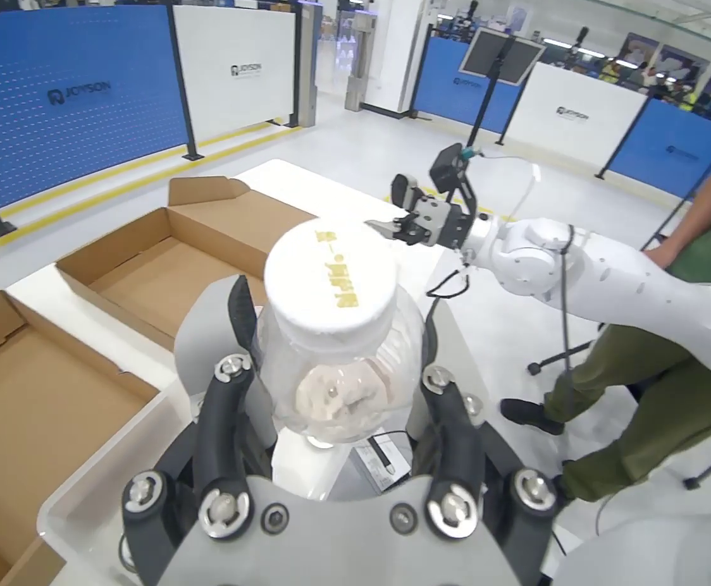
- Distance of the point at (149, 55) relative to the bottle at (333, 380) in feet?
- approximately 9.6 feet
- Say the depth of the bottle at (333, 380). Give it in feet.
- approximately 0.3 feet
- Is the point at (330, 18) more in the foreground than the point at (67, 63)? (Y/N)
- N
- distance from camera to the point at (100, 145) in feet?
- approximately 6.5 feet
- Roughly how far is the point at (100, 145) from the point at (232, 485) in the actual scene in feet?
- approximately 9.2 feet
